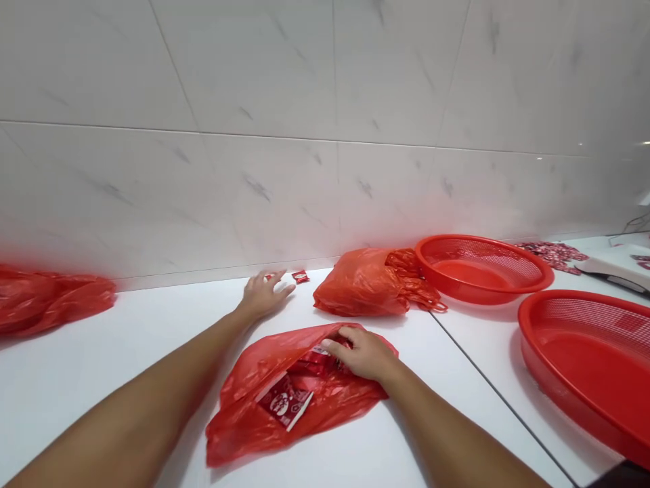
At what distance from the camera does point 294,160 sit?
0.490 metres

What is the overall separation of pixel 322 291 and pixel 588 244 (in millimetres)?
1335

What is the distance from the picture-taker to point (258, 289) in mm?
544

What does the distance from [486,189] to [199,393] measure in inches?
34.37

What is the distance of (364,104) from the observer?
431 millimetres

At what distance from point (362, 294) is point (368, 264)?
88mm

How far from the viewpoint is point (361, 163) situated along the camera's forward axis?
1.657 feet

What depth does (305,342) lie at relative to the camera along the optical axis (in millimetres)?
362

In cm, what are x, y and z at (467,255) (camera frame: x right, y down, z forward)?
(53.2, 5.8, 70.6)

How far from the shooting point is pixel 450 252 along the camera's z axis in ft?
2.403

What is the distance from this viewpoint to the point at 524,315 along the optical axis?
30.8 cm

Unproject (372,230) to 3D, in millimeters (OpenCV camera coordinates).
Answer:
(143, -56, 632)

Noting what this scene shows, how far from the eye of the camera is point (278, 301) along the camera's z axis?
516 millimetres

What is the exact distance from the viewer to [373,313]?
1.490 ft

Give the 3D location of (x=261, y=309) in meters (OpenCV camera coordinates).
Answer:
(-0.123, 0.179, 0.480)

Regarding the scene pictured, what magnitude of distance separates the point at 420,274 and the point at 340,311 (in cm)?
27.0

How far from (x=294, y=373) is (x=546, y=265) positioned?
65.0 centimetres

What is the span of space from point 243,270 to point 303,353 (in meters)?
0.398
